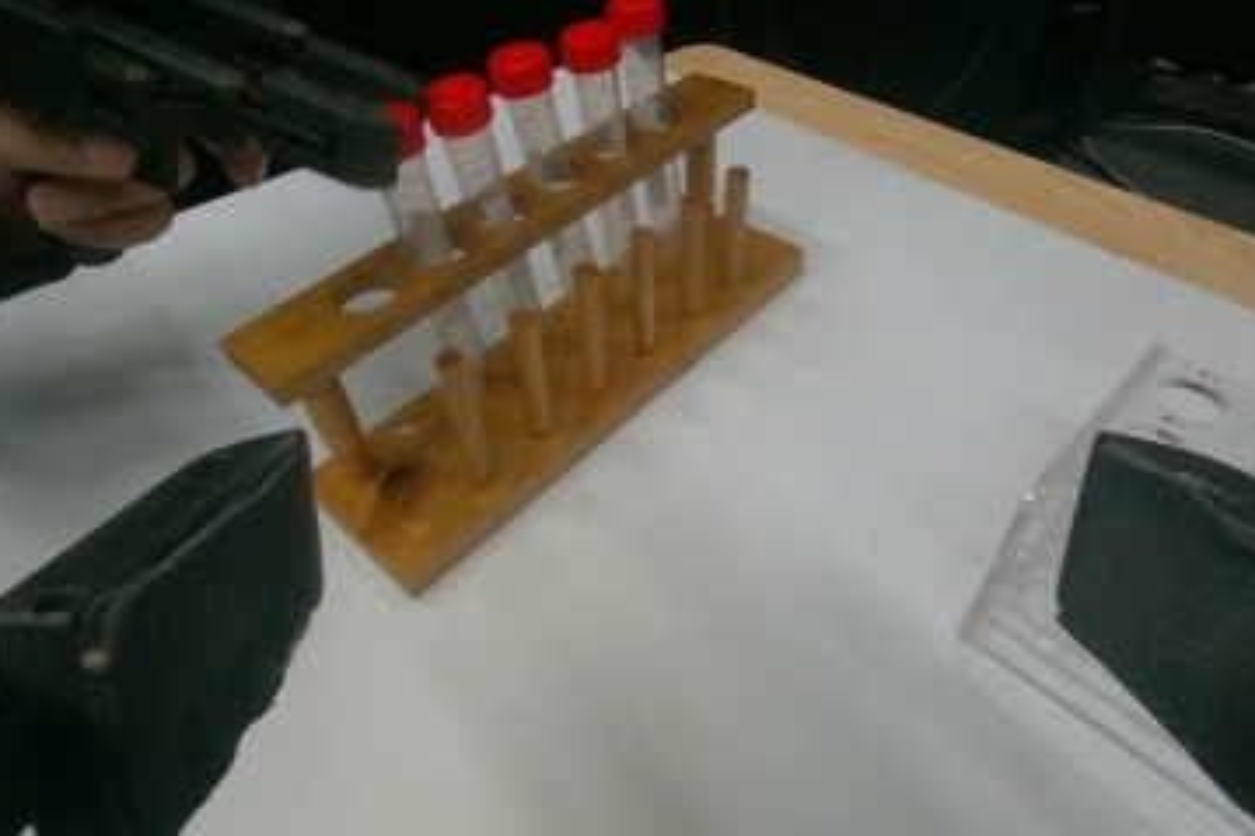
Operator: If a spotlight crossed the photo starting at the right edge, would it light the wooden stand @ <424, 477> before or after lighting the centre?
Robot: after
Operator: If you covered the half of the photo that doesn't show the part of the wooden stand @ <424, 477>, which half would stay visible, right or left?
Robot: left
